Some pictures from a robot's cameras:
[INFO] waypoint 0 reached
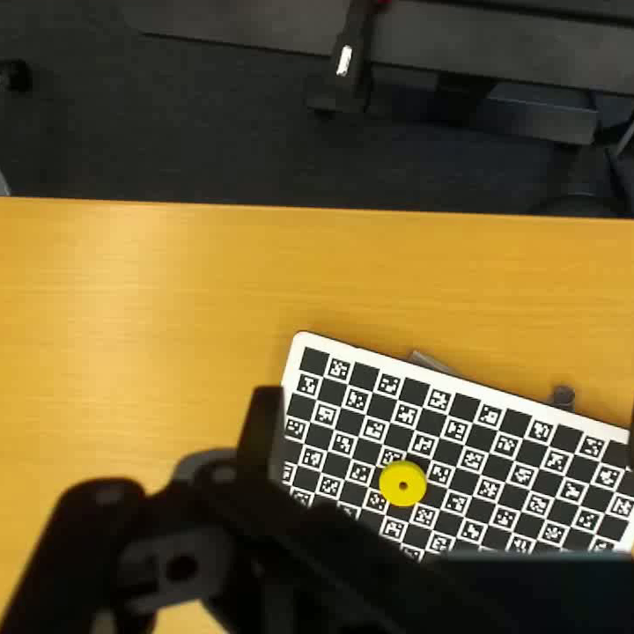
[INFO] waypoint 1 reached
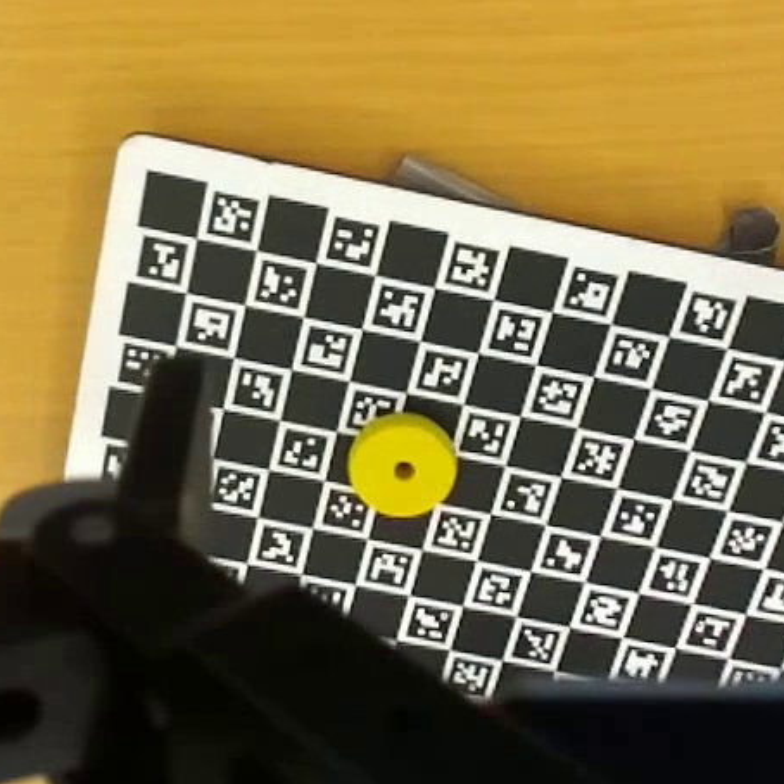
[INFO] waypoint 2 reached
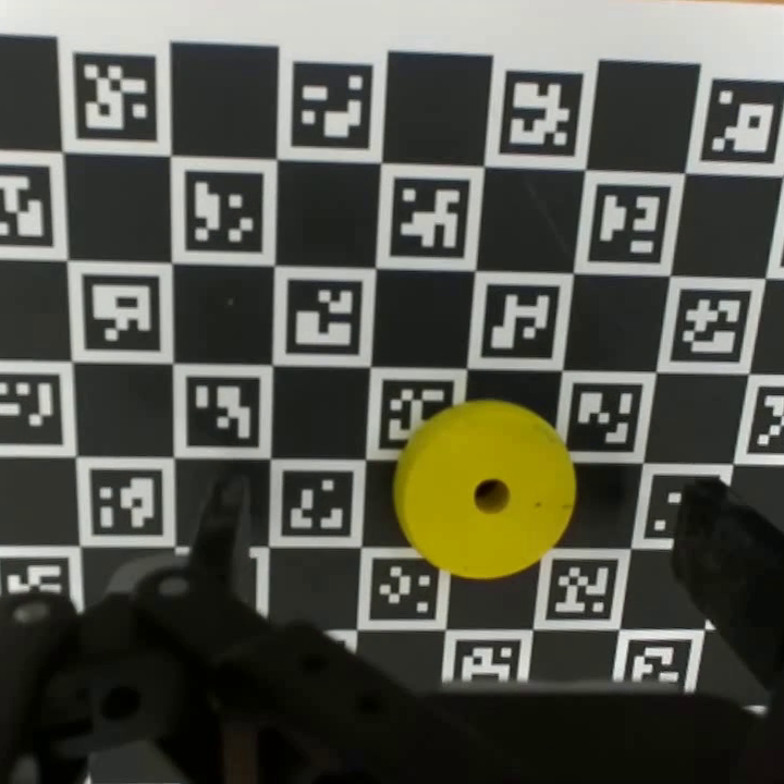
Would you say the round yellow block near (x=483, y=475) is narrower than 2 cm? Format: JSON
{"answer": false}

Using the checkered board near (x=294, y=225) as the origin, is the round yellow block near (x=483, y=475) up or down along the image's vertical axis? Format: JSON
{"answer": "down"}

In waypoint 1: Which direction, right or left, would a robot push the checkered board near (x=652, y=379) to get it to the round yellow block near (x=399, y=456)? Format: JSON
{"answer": "left"}

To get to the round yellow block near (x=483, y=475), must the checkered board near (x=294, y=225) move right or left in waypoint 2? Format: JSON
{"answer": "right"}

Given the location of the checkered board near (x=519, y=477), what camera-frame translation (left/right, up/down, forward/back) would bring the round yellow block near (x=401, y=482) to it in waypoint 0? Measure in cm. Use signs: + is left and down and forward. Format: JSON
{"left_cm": -9.1, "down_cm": -0.6, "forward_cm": -0.7}

